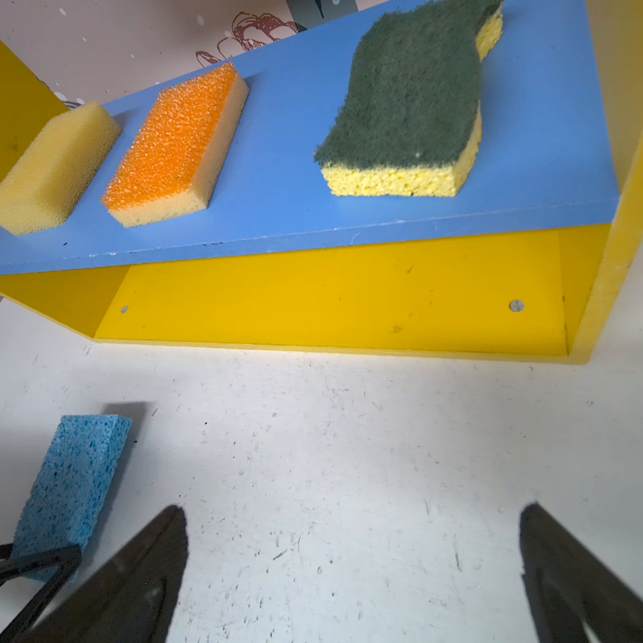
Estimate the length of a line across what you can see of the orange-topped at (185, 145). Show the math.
Actual size ≈ 12.5 cm
Edge pixels: (141, 224), (231, 64)
Size in the image = √((231 - 141)² + (224 - 64)²) = 184 px
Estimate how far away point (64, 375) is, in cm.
43.5
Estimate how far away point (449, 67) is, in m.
0.160
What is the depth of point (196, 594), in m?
0.262
